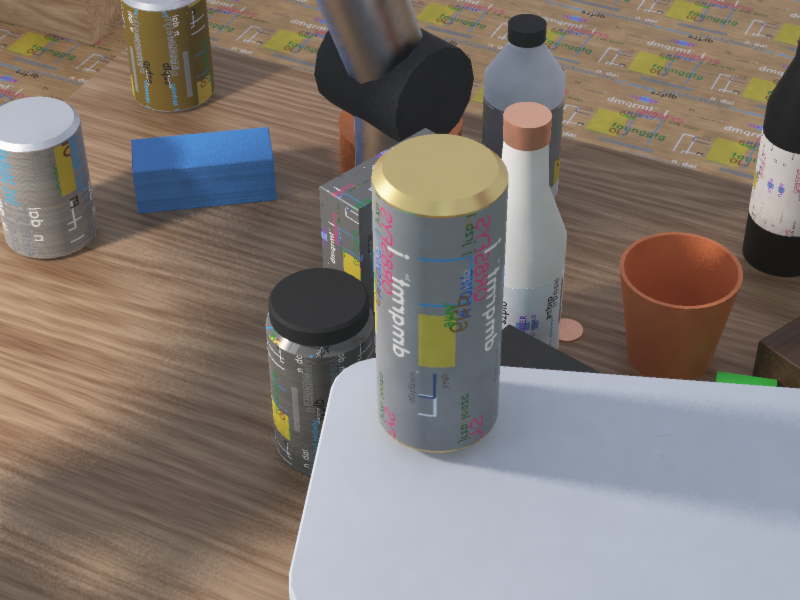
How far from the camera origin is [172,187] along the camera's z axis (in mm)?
1259

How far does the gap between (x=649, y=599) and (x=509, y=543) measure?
60 millimetres

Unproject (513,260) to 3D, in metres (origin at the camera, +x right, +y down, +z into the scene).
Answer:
(0.073, -0.026, 0.998)

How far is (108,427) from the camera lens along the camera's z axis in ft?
3.543

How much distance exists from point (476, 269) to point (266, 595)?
0.431 metres

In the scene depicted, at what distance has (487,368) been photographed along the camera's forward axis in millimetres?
639

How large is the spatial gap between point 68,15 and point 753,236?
2360mm

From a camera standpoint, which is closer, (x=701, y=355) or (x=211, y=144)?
(x=701, y=355)

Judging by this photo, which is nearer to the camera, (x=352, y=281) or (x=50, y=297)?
(x=352, y=281)

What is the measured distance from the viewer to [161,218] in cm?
126.6

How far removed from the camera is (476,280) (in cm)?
60.2

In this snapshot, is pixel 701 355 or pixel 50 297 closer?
pixel 701 355

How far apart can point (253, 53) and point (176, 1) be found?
6.467ft

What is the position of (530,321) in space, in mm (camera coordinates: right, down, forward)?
(87, 14, 1031)

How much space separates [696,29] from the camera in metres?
3.330

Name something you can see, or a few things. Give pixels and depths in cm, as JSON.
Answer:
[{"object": "block", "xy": [203, 170], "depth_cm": 125.3}, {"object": "jar", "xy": [312, 353], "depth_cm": 96.5}]

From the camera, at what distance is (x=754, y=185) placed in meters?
1.181

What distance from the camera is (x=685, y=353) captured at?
1.084m
